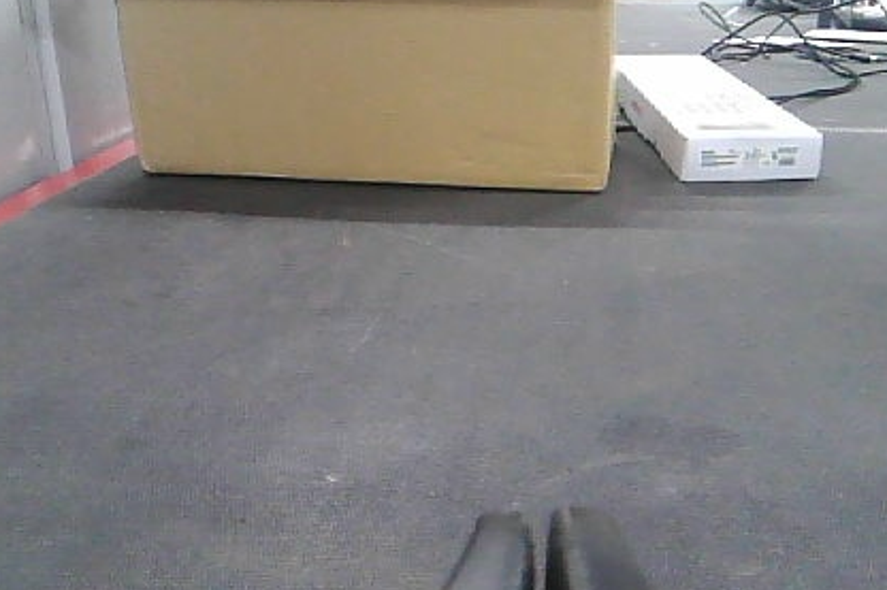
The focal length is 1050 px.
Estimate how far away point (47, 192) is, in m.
1.066
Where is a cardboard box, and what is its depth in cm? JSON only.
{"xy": [421, 45], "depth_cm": 95.4}
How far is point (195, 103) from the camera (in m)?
0.991
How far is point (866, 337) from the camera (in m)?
0.662
